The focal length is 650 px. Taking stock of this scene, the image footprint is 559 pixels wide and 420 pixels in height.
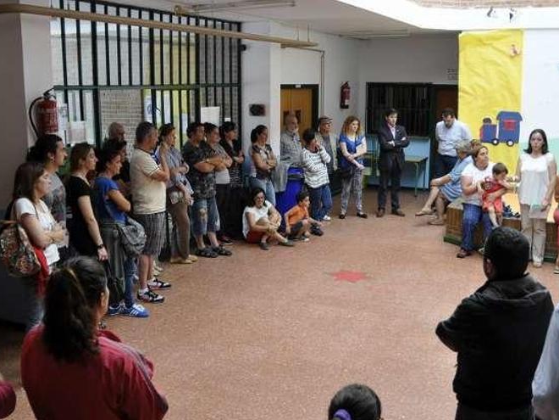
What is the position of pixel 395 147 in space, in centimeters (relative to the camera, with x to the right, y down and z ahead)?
(164, -88, 910)

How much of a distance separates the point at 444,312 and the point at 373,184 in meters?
6.34

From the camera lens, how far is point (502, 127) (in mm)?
9135

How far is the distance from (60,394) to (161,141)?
4346 mm

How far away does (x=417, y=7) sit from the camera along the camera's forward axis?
905 cm

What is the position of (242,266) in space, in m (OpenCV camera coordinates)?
(-0.38, 0.57, 6.57)

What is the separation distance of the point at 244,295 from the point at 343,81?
6.24 metres

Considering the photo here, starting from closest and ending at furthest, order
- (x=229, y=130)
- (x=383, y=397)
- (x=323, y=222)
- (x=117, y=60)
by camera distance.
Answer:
(x=383, y=397)
(x=117, y=60)
(x=229, y=130)
(x=323, y=222)

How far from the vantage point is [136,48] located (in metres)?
6.45

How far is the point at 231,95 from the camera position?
26.4ft

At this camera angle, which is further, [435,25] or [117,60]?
[435,25]

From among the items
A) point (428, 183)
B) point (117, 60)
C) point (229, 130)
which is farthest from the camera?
point (428, 183)

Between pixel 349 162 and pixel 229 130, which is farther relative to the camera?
pixel 349 162

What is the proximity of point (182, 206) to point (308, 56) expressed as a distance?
13.7 ft

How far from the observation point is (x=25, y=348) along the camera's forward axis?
6.61ft

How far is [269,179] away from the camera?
25.1 ft

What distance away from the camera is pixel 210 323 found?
196 inches

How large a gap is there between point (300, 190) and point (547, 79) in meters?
3.80

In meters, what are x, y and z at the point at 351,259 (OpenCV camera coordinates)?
(0.77, 0.52, 6.89)

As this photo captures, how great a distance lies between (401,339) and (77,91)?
11.3ft

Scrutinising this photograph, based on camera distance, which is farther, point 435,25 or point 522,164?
point 435,25

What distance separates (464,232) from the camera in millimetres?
7041

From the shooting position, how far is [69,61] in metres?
5.58
